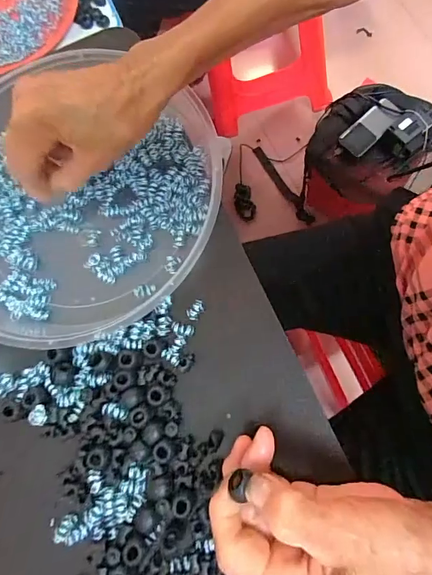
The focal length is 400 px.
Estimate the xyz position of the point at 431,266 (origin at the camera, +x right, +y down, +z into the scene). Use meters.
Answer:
(0.194, -0.022, 0.336)

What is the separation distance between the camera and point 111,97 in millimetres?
248

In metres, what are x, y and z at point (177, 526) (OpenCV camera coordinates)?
(-0.019, 0.142, 0.298)

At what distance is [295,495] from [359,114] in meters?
0.672

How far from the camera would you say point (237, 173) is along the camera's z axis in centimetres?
110.8

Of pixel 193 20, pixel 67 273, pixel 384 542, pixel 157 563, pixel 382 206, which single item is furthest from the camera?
pixel 382 206

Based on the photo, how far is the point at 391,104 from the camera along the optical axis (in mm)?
642

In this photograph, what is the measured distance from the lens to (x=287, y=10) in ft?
0.807

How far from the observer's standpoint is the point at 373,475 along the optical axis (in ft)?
1.461

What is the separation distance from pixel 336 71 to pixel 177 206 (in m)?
1.020

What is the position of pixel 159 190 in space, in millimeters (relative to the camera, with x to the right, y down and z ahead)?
(-45, -84, 322)

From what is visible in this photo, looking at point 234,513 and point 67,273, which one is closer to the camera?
point 234,513

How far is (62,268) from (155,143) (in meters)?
0.125

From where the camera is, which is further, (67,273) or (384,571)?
(67,273)

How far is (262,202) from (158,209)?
2.588ft

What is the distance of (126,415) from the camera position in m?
0.310

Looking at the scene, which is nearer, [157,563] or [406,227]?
[157,563]

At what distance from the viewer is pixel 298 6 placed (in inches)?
9.73

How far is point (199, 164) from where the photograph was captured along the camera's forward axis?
317 mm

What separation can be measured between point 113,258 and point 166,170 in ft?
0.267

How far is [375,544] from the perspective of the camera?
8.70 inches

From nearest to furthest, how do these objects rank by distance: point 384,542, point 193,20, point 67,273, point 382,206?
point 384,542 < point 193,20 < point 67,273 < point 382,206

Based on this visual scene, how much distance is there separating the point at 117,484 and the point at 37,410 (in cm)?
7.5
